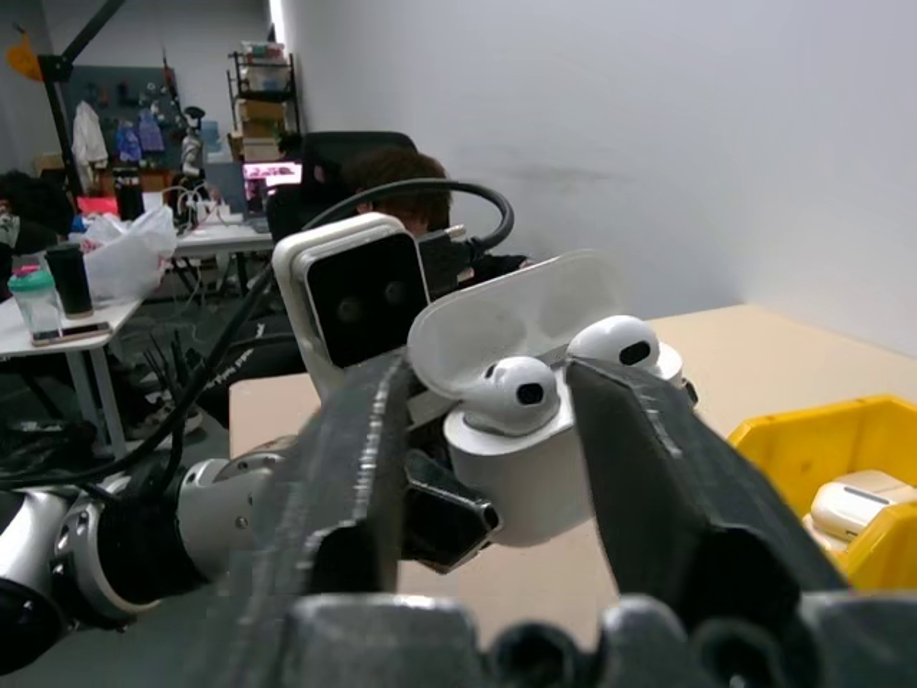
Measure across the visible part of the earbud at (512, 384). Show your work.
Actual size ≈ 1.8 cm
Edge pixels: (512, 357), (512, 436)
Size in the image = 436 − 357 = 79 px
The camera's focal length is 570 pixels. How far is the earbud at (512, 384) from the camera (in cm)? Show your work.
Distance from the camera = focal length × actual size / size in the image = 570 × 1.8 / 79 = 13.0 cm
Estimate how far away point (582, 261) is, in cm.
13.9
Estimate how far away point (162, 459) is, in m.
0.276
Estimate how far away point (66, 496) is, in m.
0.279
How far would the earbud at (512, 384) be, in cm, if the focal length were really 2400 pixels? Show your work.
Distance from the camera = focal length × actual size / size in the image = 2400 × 1.8 / 79 = 54.7 cm
